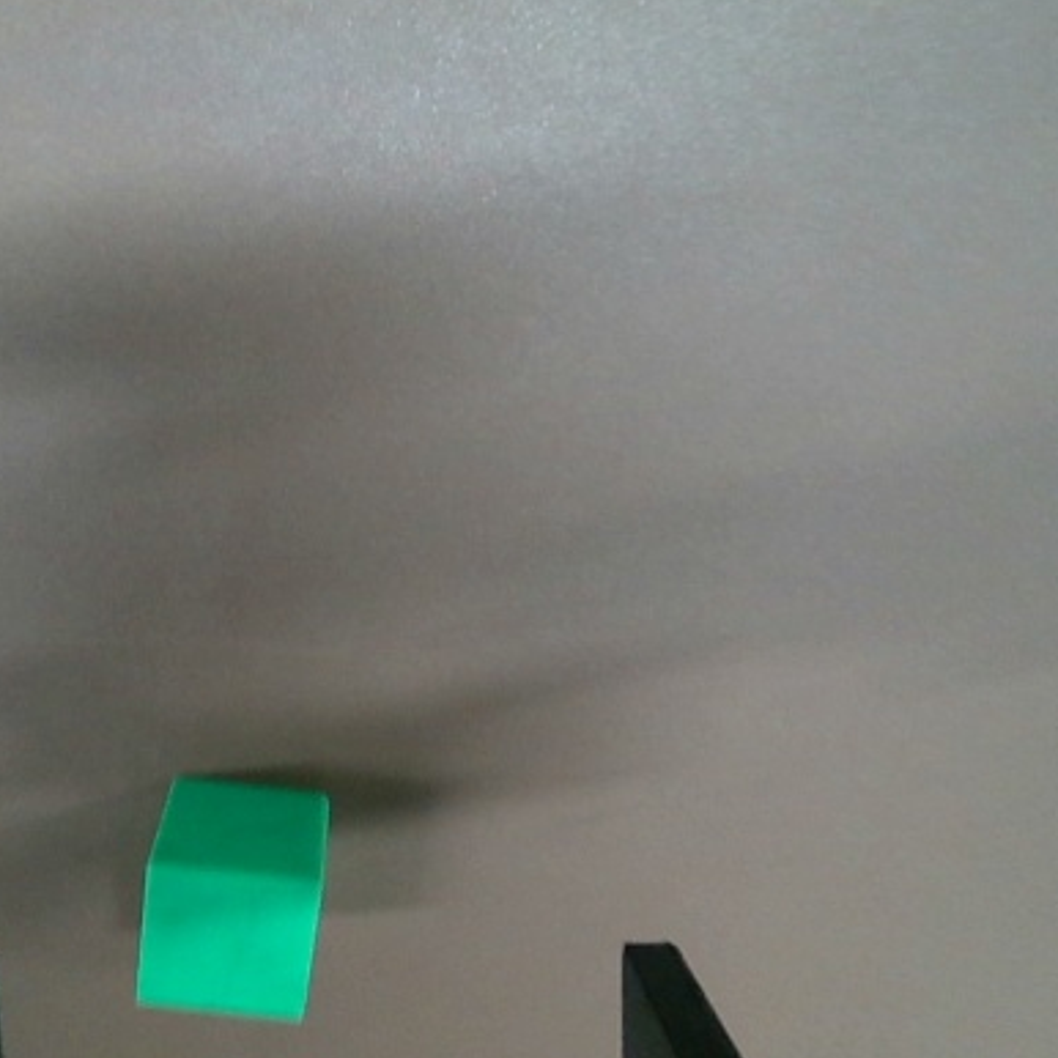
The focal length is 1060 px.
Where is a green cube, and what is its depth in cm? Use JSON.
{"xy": [239, 862], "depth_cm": 22.6}
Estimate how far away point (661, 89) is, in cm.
19.8
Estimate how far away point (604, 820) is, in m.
0.255
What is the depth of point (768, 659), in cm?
24.1
